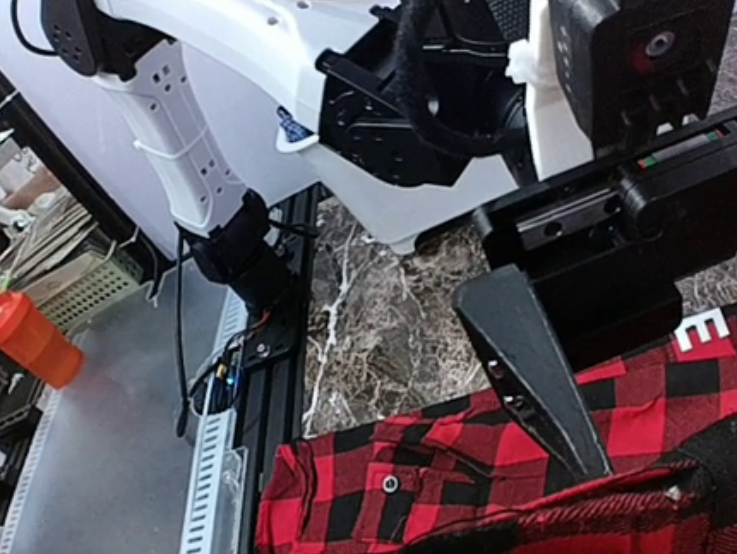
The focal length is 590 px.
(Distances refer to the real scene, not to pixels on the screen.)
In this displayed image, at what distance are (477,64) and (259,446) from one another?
40.2 centimetres

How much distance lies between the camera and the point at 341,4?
0.28 m

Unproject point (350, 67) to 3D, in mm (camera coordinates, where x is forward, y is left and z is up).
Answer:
(260, 9, 96)

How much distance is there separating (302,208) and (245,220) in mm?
229

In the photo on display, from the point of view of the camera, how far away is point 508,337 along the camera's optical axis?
14.6cm

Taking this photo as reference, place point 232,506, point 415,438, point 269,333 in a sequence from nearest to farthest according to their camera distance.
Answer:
point 415,438
point 232,506
point 269,333

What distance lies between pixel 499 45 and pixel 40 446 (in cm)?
80.4

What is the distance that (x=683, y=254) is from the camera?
6.64 inches

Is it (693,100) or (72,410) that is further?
(72,410)

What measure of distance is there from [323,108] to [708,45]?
0.664 feet

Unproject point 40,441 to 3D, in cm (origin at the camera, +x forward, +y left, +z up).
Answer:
(73.8, 47.6, -23.6)

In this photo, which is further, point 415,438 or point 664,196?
point 415,438

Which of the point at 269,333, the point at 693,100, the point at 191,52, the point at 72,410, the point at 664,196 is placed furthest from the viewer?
the point at 72,410

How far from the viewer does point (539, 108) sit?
0.15 m

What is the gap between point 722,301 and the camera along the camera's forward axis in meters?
0.36

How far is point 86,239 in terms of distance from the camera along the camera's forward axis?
0.82m

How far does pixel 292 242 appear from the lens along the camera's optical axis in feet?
2.36

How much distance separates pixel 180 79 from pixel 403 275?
279mm

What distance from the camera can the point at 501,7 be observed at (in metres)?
0.19

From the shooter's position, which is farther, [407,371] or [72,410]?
[72,410]

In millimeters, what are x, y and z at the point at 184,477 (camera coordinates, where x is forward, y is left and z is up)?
(527, 179, -193)

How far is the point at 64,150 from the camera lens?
0.75m

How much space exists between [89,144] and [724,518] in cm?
84.0
